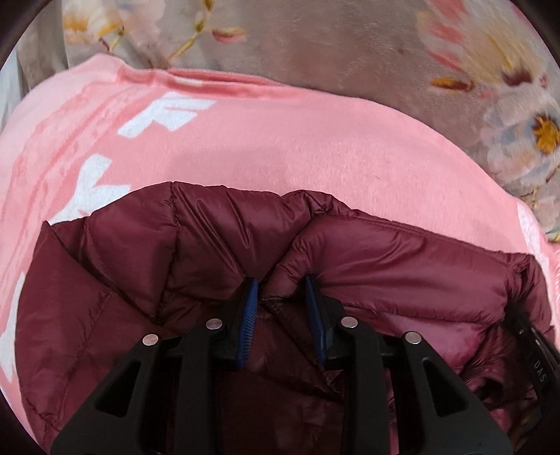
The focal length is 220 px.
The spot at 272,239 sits 11.1cm from the camera.
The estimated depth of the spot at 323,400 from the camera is 7.3cm.
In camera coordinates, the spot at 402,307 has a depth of 9.6cm.
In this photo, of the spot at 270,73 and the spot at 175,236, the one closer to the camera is the spot at 175,236.
